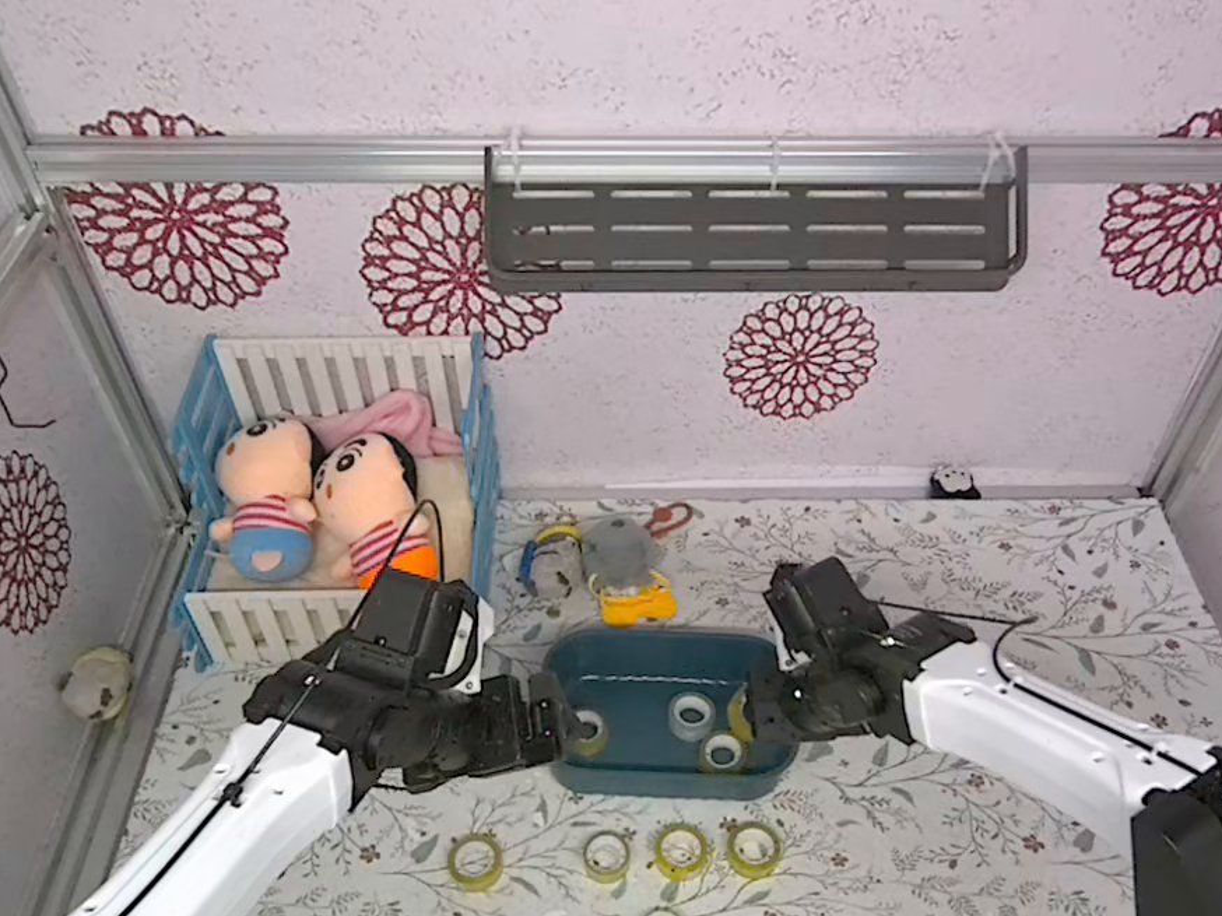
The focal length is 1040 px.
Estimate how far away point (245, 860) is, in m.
0.503
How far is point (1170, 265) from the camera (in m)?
1.069
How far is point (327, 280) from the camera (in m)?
1.066
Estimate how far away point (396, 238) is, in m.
1.032
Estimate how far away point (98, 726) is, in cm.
108.1
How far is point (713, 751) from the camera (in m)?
1.009
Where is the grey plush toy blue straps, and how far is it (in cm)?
(552, 561), 111.2 cm
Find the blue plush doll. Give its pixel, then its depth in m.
(267, 467), 1.074 m
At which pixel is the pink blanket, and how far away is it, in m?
(408, 416), 1.126 m
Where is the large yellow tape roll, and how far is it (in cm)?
(476, 863), 94.5 cm
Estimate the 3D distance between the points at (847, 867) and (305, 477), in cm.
66.2
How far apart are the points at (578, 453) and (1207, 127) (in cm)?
70.9
